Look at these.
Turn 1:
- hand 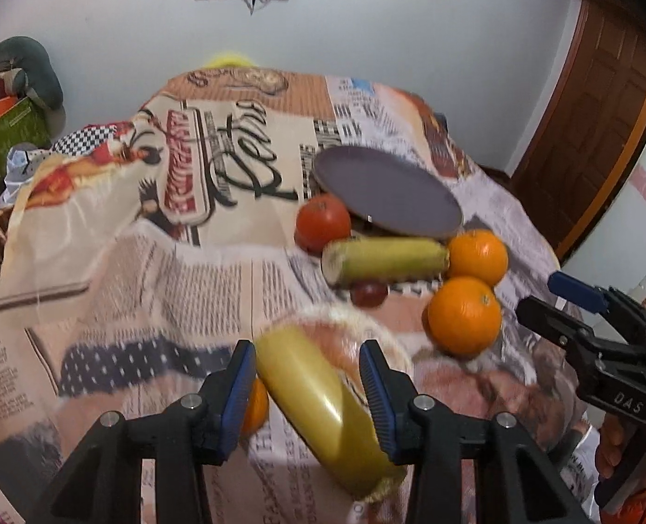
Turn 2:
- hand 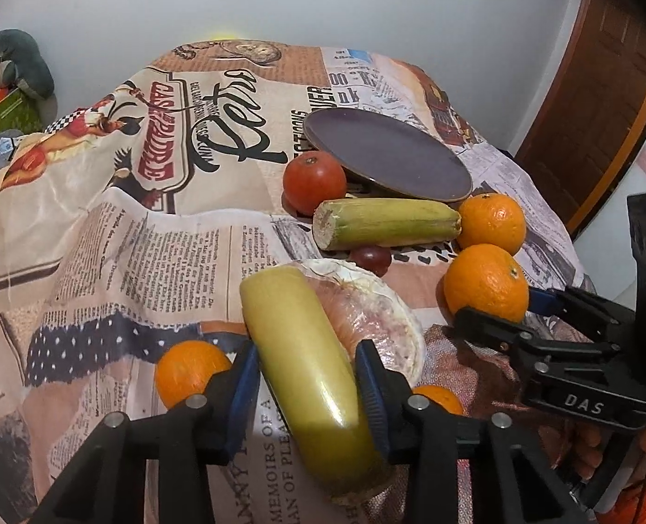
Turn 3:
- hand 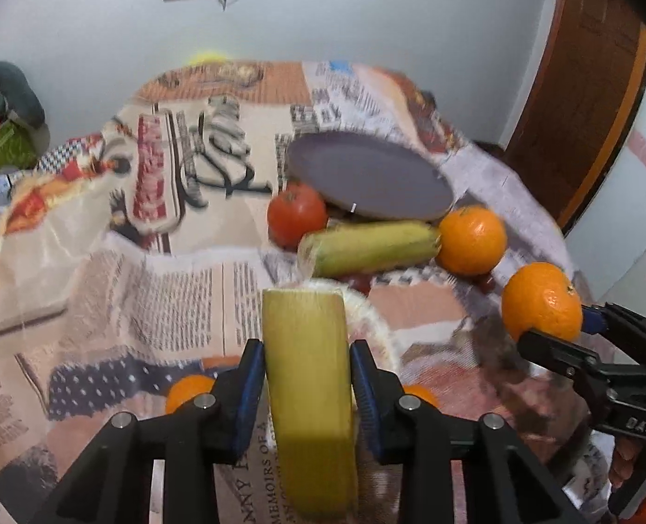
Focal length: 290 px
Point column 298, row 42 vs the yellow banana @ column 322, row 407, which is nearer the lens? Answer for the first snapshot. The yellow banana @ column 322, row 407
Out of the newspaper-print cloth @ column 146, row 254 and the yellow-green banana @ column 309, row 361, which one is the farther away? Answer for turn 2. The newspaper-print cloth
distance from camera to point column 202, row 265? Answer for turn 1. About 217 mm
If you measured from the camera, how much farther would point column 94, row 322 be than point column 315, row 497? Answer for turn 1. About 42 mm
